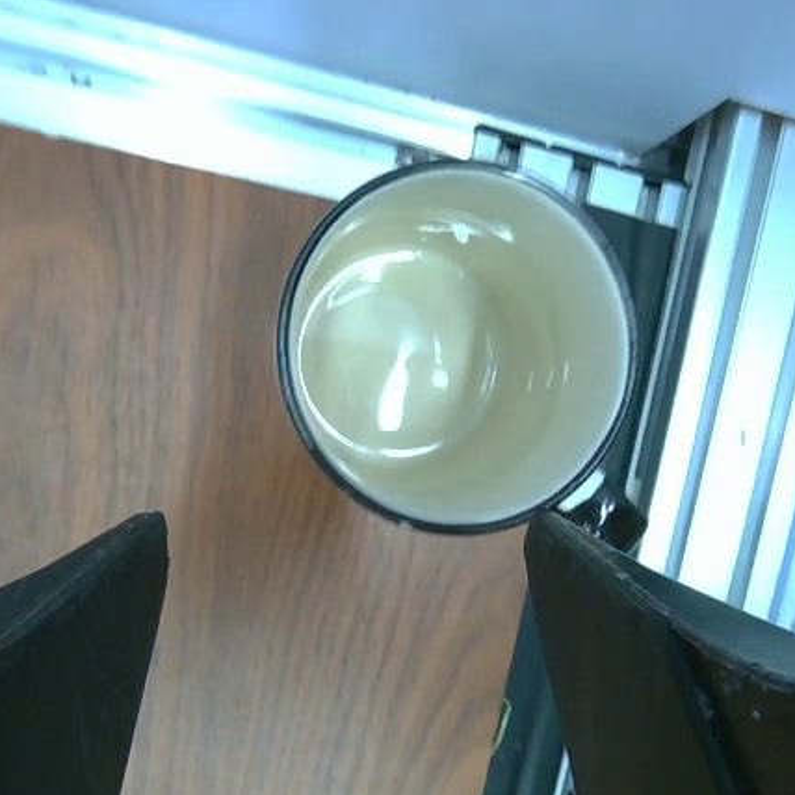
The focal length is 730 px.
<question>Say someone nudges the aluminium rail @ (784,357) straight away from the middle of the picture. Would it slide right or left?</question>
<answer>right</answer>
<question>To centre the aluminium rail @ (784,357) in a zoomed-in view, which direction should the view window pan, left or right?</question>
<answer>right</answer>
